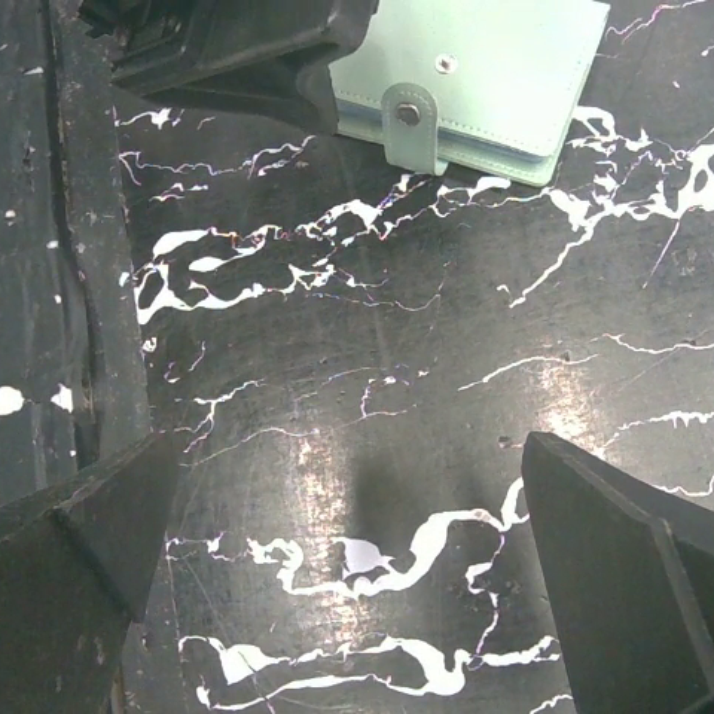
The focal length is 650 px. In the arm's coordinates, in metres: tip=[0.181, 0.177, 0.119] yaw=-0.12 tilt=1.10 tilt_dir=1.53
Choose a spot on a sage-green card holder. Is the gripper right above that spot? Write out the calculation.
Sage-green card holder: pixel (458, 85)
Spot straight below the gripper: (392, 470)
Error right in the image ≈ 0.032 m
Error up in the image ≈ 0.149 m
Image right, in the arm's axes = (cos(yaw), sin(yaw)) = (cos(-0.12), sin(-0.12)) = (0.993, -0.120)
Image up, in the arm's axes = (-sin(yaw), cos(yaw)) = (0.120, 0.993)
Move = error right × image right + error up × image up = 0.032 × (0.993, -0.120) + 0.149 × (0.120, 0.993) = (0.050, 0.144) m
Target = tip + move = (0.181, 0.177) + (0.050, 0.144) = (0.231, 0.321) m
Distance to move = √(0.050² + 0.144²) = 0.152 m
Lined up (within 0.02 m)? 0.152 ≥ 0.02, so no
